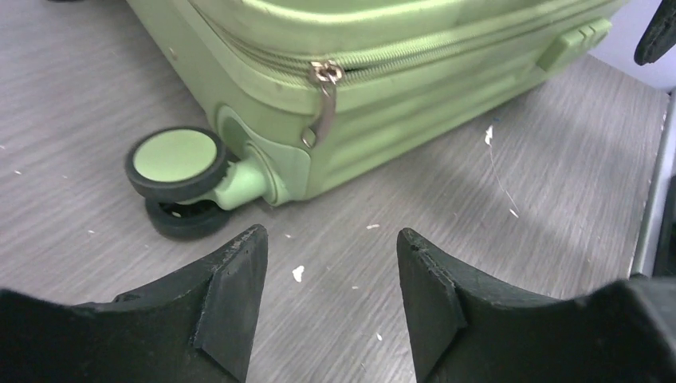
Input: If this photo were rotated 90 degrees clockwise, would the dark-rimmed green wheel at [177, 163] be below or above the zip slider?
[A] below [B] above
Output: B
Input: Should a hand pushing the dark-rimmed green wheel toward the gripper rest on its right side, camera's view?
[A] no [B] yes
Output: A
